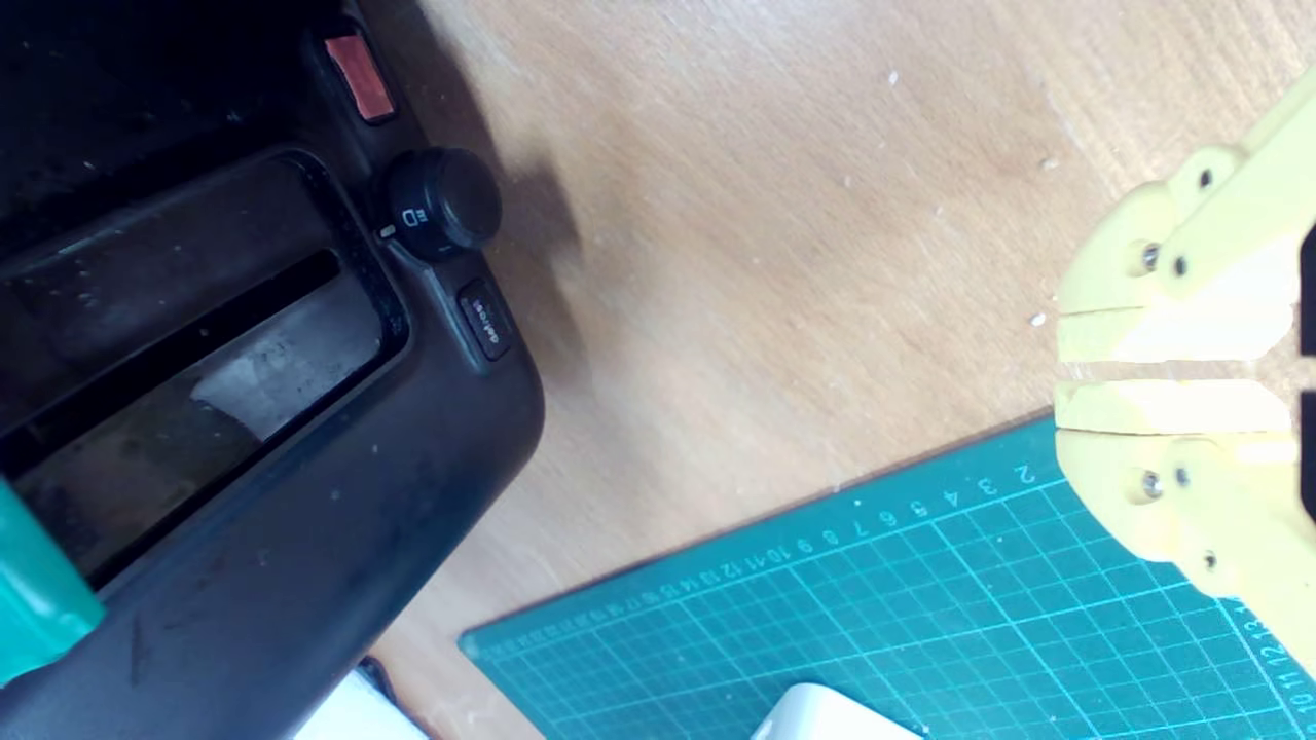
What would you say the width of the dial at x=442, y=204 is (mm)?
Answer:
I'd say 39 mm.
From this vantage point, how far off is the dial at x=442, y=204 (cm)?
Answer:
Close to 26.2 cm.
